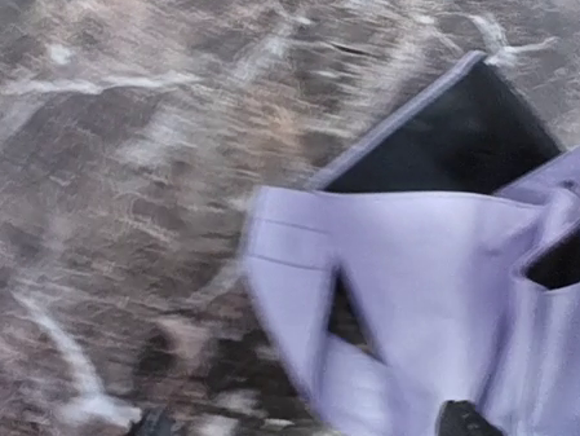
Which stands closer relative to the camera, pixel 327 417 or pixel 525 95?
pixel 327 417

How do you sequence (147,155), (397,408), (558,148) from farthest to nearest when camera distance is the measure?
1. (558,148)
2. (147,155)
3. (397,408)

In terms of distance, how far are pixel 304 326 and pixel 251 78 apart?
98mm

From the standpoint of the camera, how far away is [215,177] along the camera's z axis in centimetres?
16.0

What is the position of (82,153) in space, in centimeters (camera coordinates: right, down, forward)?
(-7.9, -2.4, 15.5)

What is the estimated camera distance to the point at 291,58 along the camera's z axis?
176 mm

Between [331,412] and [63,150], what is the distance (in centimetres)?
13.6

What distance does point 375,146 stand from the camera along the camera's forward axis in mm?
171

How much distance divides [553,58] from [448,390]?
0.608 feet

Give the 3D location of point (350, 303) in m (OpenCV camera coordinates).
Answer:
(0.022, 0.030, 0.155)

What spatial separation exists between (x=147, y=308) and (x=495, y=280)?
0.368 feet

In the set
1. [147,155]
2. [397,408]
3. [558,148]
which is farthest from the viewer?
[558,148]

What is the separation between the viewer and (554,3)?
8.42 inches

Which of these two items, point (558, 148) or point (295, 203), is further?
point (558, 148)

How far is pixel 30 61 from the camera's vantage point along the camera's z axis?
0.161 metres

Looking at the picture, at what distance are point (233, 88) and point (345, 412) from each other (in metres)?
0.127

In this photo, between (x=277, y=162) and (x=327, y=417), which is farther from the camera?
(x=277, y=162)

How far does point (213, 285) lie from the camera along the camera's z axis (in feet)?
0.495

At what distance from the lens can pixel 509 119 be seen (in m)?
0.184

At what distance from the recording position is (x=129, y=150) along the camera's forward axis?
15.8 centimetres

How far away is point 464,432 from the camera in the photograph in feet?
0.255

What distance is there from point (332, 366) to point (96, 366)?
3.21 inches

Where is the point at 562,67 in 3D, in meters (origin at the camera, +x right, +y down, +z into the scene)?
(0.149, -0.080, 0.200)
